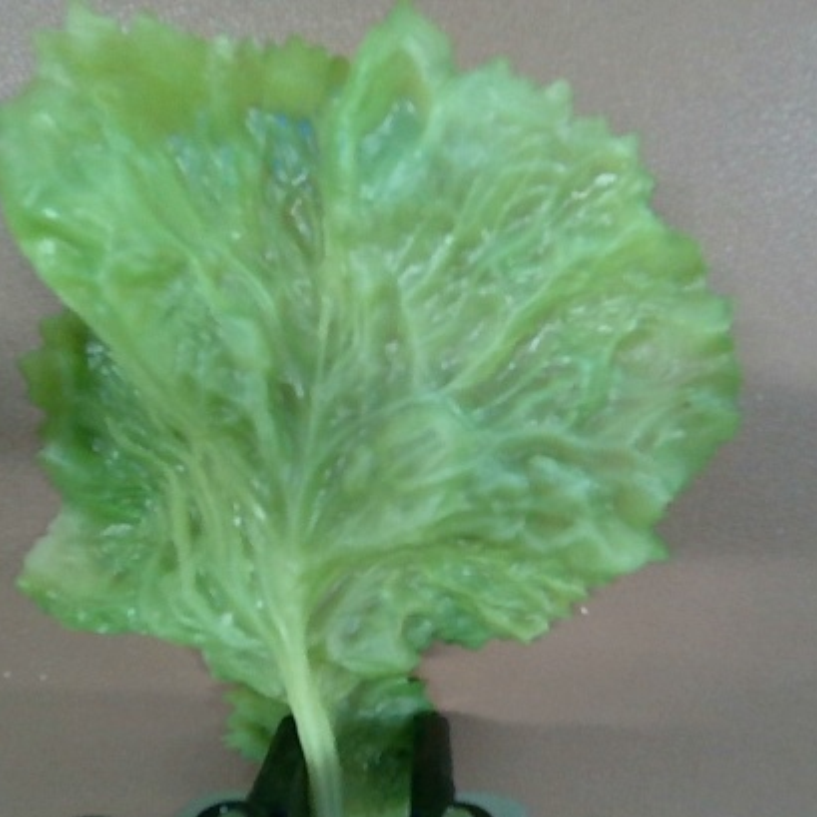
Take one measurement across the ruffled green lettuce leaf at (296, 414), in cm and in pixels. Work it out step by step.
Real size ~ 11.6 cm
Edges: (6, 219), (577, 602)
Apparent size = sqrt((577 - 6)**2 + (602 - 219)**2) = 688 px
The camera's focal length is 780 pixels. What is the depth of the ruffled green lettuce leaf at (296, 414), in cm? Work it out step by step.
Depth = focal length * real size / apparent size = 780 * 11.6 / 688 = 13.2 cm
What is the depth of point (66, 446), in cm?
13.6
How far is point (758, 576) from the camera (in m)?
0.15
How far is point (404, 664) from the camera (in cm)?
14.0
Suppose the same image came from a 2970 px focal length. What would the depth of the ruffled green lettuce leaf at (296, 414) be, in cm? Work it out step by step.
Depth = focal length * real size / apparent size = 2970 * 11.6 / 688 = 50.1 cm
